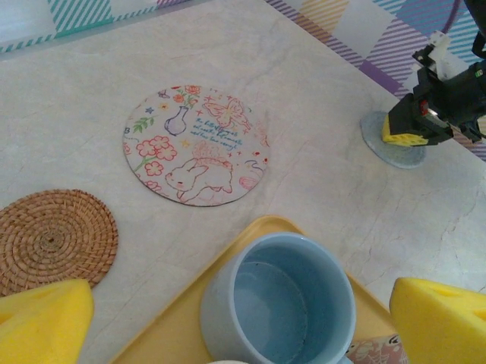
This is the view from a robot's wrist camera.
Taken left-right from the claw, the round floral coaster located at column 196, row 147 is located 50 millimetres left.
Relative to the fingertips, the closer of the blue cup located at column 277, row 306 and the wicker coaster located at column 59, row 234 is the blue cup.
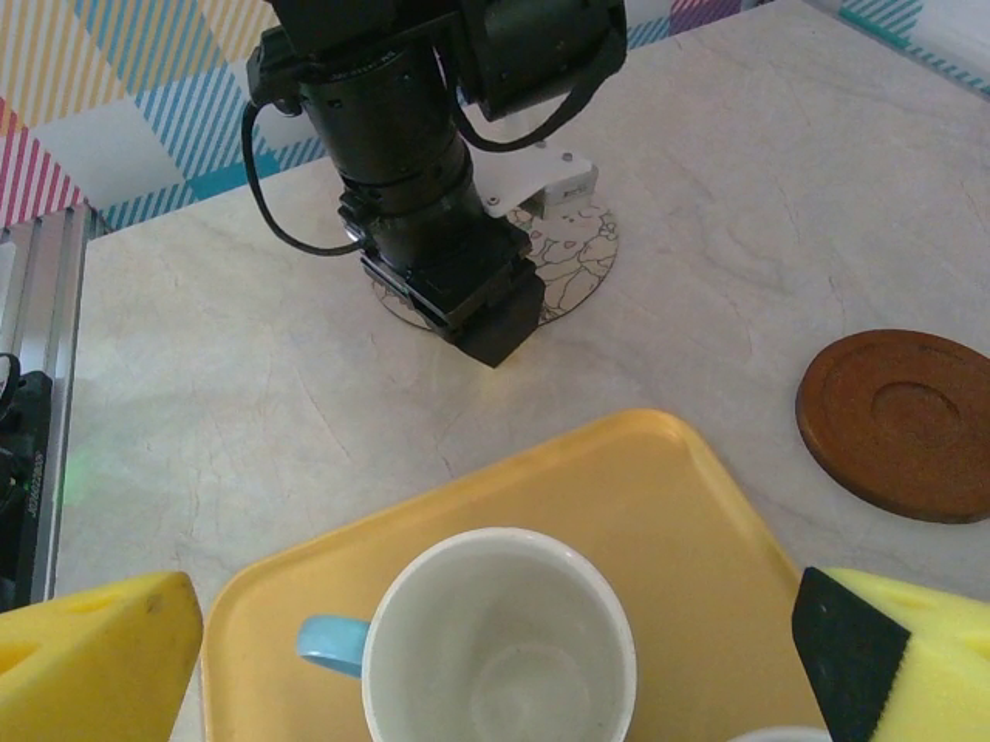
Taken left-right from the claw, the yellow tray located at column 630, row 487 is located 71 millimetres right.
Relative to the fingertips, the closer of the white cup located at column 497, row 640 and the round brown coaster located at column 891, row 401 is the white cup.
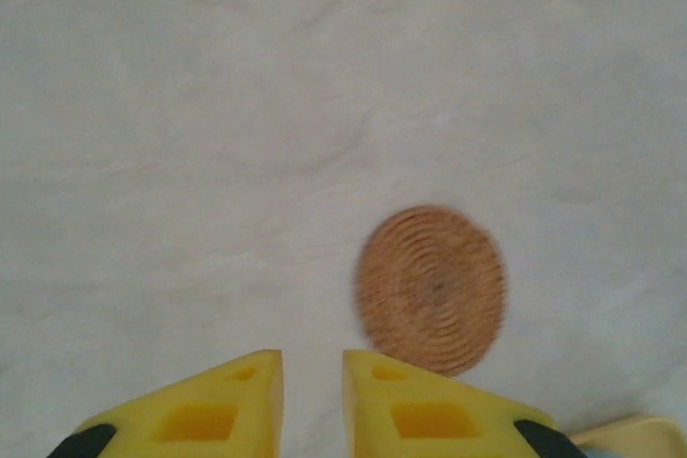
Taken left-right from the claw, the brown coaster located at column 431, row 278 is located 77 millimetres right.
